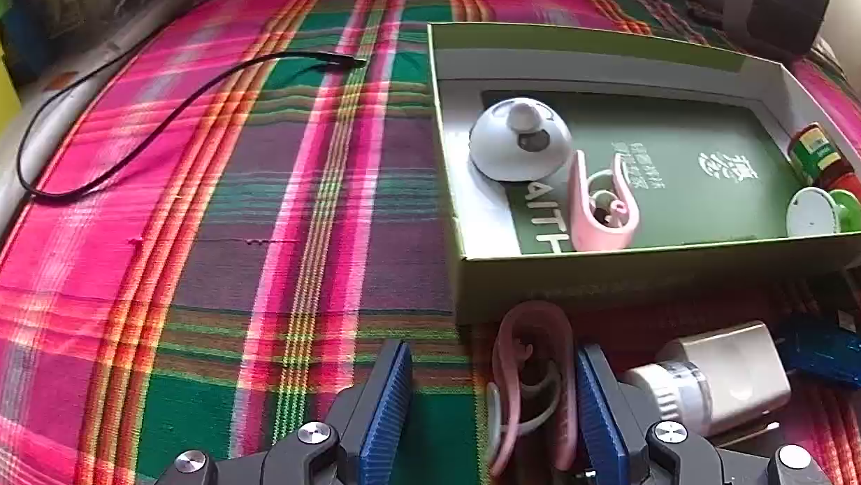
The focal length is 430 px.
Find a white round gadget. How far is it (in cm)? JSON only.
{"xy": [517, 143], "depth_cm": 16.9}
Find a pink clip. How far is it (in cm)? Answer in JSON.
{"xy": [591, 234], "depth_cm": 14.6}
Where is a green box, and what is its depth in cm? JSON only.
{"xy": [711, 228], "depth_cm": 17.7}
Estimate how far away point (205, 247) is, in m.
0.146
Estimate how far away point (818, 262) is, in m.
0.154
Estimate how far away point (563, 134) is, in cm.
17.2
